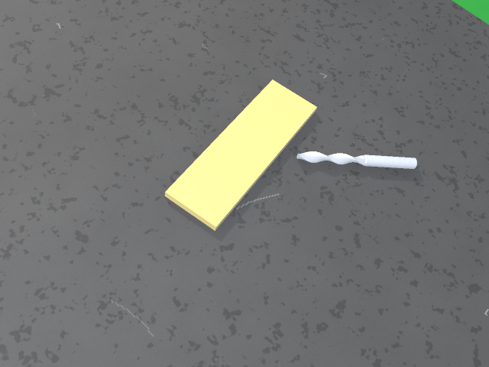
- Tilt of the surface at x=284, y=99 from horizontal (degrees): 0
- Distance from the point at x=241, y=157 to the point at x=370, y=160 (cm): 6
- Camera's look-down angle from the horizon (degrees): 56
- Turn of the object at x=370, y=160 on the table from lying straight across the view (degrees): 3
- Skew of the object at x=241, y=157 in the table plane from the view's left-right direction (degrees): 56
